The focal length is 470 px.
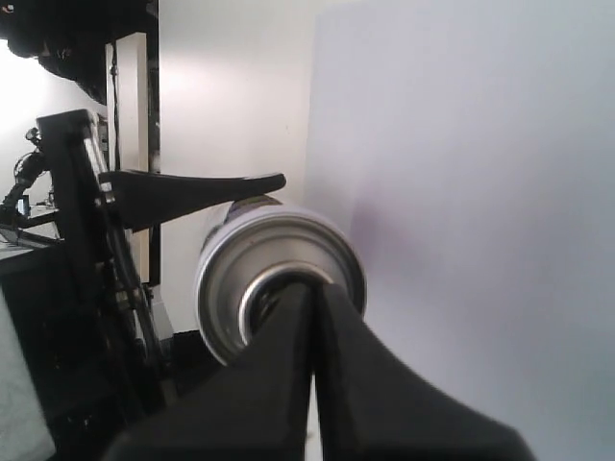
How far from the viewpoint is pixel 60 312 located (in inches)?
6.87

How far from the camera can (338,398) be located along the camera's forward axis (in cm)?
6.9

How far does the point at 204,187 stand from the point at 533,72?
138 mm

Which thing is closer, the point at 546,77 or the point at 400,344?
the point at 546,77

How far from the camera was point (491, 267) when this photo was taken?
174 millimetres

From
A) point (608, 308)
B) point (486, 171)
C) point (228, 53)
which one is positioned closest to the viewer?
point (608, 308)

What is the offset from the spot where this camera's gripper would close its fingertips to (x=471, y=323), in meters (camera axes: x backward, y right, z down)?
(-0.065, 0.062, 0.010)

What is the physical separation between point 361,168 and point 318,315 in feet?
0.503

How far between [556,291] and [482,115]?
0.214 ft

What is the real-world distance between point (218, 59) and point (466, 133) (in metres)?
0.327

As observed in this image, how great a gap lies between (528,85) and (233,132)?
307mm

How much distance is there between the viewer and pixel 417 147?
0.205 meters

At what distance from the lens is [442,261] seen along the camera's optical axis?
196mm

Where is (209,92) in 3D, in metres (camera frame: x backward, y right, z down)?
(-0.488, -0.100, -0.122)

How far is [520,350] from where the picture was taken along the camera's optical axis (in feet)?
0.543

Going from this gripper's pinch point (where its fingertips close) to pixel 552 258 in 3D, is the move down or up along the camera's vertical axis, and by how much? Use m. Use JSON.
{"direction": "up", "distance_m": 0.019}

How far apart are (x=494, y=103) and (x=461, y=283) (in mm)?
70

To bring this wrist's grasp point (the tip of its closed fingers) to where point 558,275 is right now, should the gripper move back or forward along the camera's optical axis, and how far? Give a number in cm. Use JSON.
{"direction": "forward", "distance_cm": 3.0}

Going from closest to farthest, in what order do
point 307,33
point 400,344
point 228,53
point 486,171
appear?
point 486,171 → point 400,344 → point 307,33 → point 228,53

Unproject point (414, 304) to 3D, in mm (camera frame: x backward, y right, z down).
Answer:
(-214, 49, 42)

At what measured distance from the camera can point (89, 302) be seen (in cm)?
18.0

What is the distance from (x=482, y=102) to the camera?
0.563 ft

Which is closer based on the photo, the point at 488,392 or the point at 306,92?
the point at 488,392

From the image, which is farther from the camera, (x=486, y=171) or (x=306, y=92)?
(x=306, y=92)

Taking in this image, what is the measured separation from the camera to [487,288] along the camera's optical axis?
17.6cm

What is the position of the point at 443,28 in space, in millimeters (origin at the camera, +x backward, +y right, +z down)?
(-186, 53, -71)

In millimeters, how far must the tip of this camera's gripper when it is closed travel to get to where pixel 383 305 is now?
122
